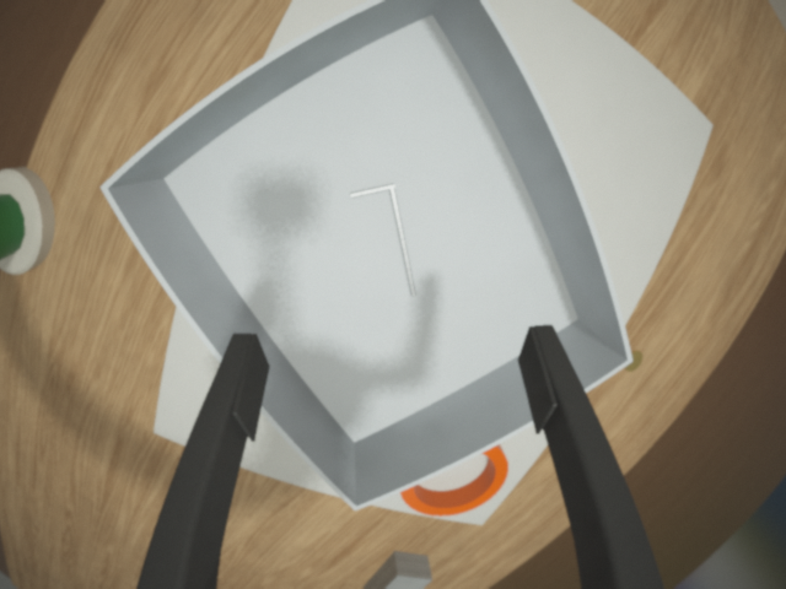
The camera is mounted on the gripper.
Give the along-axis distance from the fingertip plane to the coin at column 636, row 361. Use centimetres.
9.9
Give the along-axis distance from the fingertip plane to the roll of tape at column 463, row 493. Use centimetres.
2.6
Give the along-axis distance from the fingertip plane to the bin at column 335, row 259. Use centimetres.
12.1
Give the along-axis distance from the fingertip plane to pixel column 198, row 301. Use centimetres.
6.1
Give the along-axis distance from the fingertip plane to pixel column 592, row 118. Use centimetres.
18.2
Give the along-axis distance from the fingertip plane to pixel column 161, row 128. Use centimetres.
15.7
